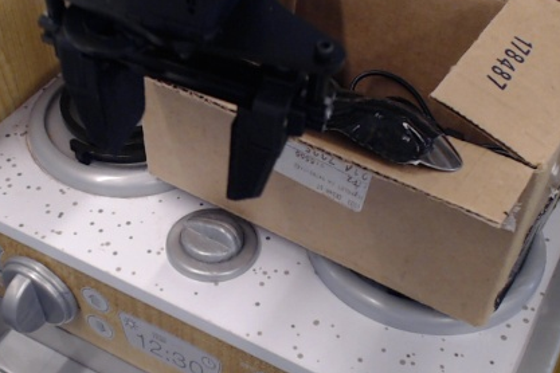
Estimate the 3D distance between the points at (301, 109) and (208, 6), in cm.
4.5
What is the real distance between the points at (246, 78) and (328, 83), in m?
0.027
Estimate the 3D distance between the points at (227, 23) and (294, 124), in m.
0.038
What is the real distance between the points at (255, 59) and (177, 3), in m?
0.027
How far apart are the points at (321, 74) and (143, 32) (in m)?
0.054
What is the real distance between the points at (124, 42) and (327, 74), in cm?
7.0
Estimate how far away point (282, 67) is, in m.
0.236
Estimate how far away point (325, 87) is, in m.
0.243
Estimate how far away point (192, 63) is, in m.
0.258
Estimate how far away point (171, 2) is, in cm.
22.9
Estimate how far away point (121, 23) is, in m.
0.244
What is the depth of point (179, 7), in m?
0.229
